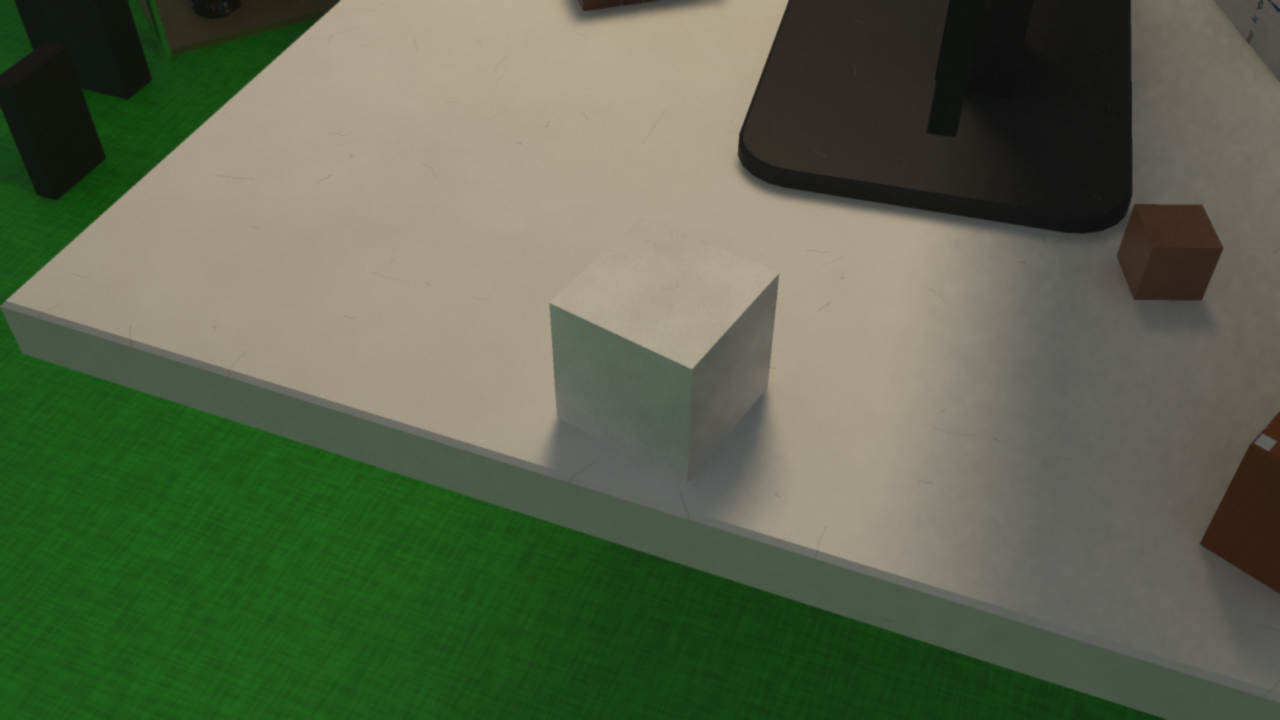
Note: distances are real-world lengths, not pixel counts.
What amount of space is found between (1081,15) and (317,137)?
1.249 ft

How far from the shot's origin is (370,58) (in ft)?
2.072

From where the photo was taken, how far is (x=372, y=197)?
552 mm

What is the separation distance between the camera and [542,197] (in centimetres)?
55.2

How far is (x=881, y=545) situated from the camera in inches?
16.50

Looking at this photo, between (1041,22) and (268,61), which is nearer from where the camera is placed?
(1041,22)

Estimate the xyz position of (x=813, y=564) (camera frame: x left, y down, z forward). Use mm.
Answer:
(-57, 67, 420)

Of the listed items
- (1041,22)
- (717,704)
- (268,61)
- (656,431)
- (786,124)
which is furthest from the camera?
(268,61)

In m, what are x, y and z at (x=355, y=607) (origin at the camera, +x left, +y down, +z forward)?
(0.327, 0.285, 1.468)

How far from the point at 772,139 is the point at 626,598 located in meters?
0.988

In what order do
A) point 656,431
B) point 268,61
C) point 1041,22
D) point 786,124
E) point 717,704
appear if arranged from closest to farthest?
point 656,431
point 786,124
point 1041,22
point 717,704
point 268,61

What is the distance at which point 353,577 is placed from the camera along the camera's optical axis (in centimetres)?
149.8

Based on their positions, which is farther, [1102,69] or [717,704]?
[717,704]

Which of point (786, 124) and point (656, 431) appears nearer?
point (656, 431)

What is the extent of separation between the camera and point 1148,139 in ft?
1.911

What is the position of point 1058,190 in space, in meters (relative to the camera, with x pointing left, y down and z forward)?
(-0.177, -0.072, 0.539)

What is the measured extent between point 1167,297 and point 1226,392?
51mm

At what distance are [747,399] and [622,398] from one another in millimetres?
52

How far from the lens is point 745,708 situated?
137.6 centimetres

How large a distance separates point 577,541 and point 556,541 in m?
0.025

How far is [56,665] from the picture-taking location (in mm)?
1414

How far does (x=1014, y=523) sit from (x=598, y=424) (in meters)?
0.145

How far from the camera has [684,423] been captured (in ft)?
1.371
